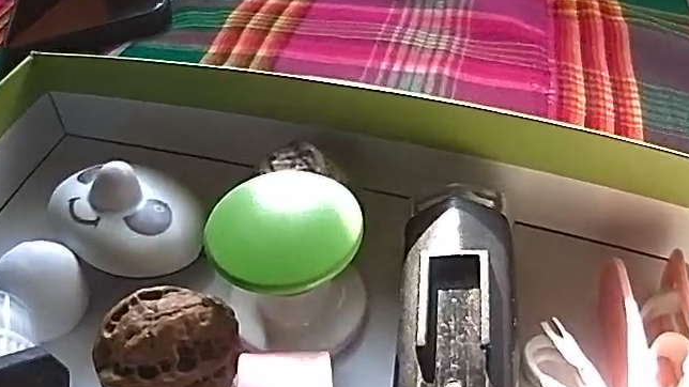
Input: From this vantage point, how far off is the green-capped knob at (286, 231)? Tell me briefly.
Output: About 136 mm.
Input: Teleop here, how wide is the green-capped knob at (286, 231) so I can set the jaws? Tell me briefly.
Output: Best guess: 33 mm.
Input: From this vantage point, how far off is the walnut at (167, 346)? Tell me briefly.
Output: 129 mm from the camera.
